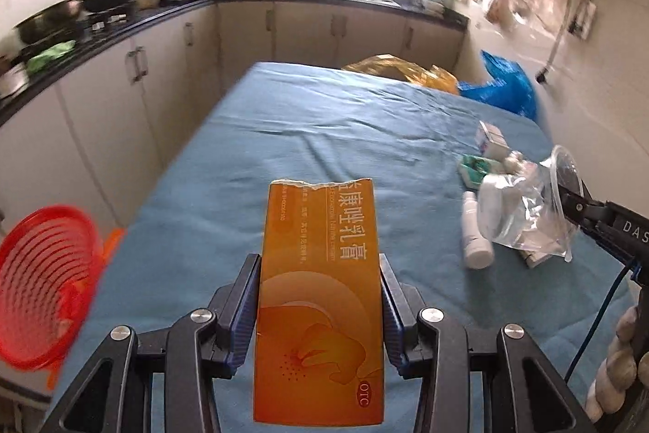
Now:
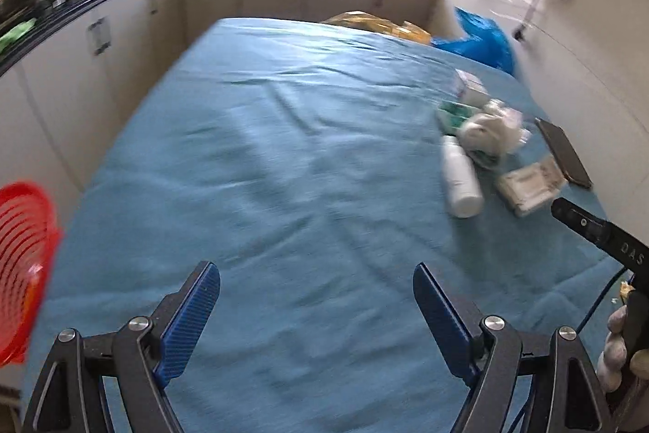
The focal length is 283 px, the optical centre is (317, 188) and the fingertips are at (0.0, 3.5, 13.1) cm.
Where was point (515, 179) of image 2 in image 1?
[528, 231]
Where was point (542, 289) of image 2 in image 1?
[545, 334]
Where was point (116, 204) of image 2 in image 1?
[158, 242]
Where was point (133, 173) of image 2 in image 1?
[176, 214]
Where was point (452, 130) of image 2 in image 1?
[473, 186]
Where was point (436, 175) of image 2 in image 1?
[455, 230]
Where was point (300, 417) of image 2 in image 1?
out of view
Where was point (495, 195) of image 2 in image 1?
[508, 247]
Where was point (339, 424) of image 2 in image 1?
out of view
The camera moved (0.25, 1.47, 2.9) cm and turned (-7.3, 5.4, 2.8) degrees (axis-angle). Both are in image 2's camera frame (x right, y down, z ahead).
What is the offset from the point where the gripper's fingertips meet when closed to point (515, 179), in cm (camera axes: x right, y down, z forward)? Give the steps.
In image 1: (528, 231)
Lens distortion: too large to triangulate
Depth ≈ 26.6 cm
Right of the camera ≈ 22.6 cm
Down from the camera ≈ -1.0 cm
From the fingertips = (right, down, depth) - fingertips = (22.6, -1.0, 26.6) - (0.0, 3.5, 13.1) = (22.6, -4.5, 13.5) cm
If I closed now, would that point be between the fingertips? no
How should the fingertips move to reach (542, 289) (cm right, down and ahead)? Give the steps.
In image 1: (545, 334)
Lens distortion: too large to triangulate
Depth ≈ 19.3 cm
Right of the camera ≈ 21.5 cm
Down from the camera ≈ 9.7 cm
From the fingertips = (right, down, depth) - fingertips = (21.5, 9.7, 19.3) - (0.0, 3.5, 13.1) = (21.5, 6.2, 6.2) cm
If I closed now, would that point be between the fingertips? no
